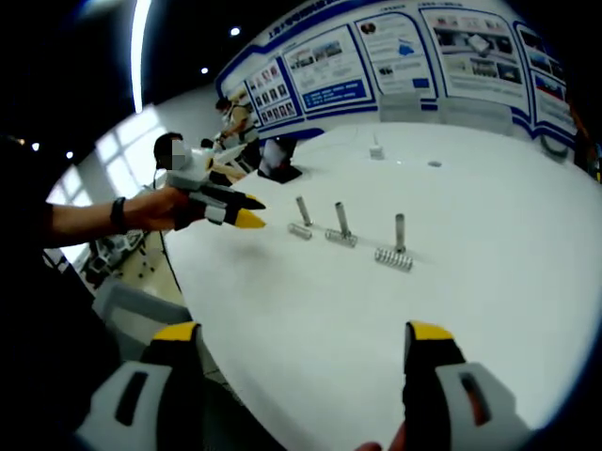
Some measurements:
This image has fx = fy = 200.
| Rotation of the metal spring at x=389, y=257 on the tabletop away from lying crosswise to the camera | 42 deg |
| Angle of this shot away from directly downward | 57 deg |
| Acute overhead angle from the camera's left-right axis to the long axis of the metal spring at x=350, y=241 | 43 deg |
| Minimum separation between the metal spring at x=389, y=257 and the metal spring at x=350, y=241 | 40 millimetres |
